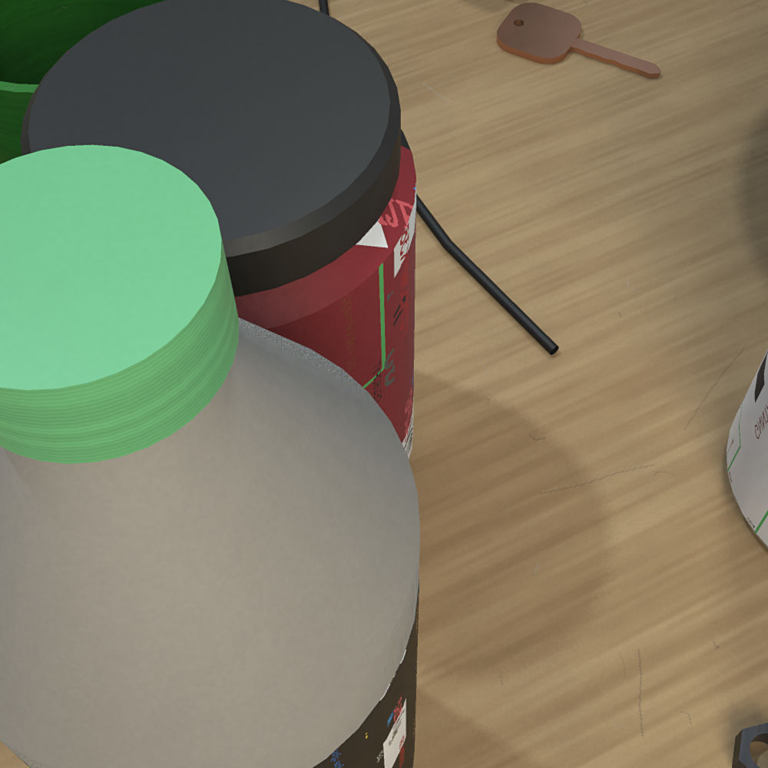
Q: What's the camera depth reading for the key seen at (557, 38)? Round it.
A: 39cm.
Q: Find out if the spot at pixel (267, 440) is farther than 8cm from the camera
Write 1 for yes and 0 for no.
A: 1
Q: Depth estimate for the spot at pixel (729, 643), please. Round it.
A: 27cm.
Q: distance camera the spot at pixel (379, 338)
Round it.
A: 22cm.
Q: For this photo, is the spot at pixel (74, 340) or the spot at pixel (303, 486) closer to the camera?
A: The spot at pixel (74, 340).
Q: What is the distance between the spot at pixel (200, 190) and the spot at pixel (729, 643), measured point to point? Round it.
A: 21cm.
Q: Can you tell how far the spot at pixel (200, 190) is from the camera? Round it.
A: 11cm.
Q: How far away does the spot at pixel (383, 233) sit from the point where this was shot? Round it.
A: 21cm.
